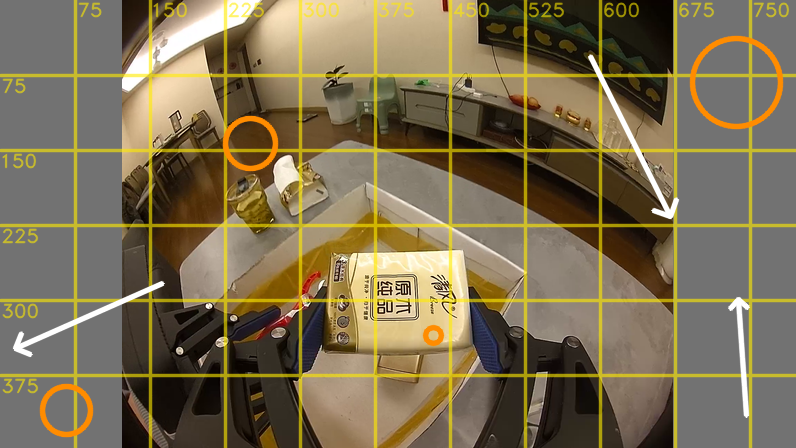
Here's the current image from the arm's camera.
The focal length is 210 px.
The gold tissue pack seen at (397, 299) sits 9.7 cm from the camera.
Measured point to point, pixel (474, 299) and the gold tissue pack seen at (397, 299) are 3.9 cm apart.
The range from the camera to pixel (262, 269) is 20.2 cm.
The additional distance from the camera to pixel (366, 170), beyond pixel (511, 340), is 45.3 cm.
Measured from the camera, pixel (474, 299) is 9.8 cm away.
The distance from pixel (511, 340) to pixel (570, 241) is 40.5 cm.
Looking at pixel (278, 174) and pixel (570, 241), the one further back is pixel (278, 174).
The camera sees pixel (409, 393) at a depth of 20.3 cm.
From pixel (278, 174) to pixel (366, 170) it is 22.0 cm.
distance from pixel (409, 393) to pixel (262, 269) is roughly 22.6 cm
